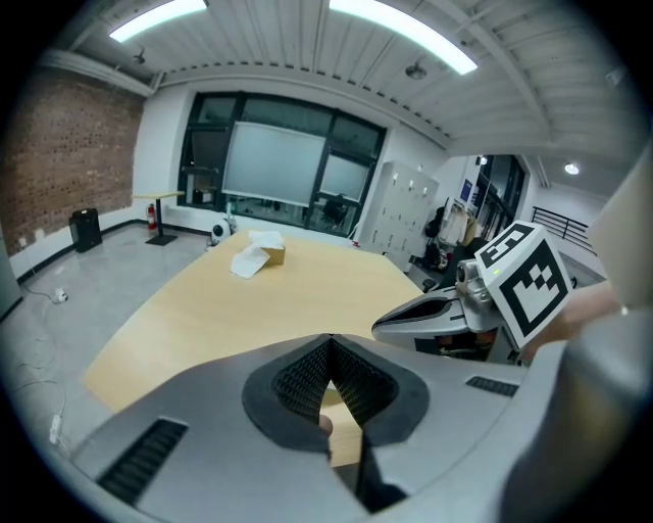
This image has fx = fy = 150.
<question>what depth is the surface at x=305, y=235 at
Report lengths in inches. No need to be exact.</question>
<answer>It's 104 inches away.</answer>
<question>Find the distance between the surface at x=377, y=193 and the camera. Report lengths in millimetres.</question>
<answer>About 2180 millimetres.</answer>
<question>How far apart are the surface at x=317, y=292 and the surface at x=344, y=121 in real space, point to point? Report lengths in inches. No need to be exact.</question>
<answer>About 116 inches.</answer>
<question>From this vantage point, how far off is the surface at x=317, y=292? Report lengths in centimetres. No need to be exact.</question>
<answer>48 centimetres from the camera.</answer>
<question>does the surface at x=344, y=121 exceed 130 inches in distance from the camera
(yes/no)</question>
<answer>no</answer>
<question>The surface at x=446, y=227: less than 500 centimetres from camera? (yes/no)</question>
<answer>yes</answer>
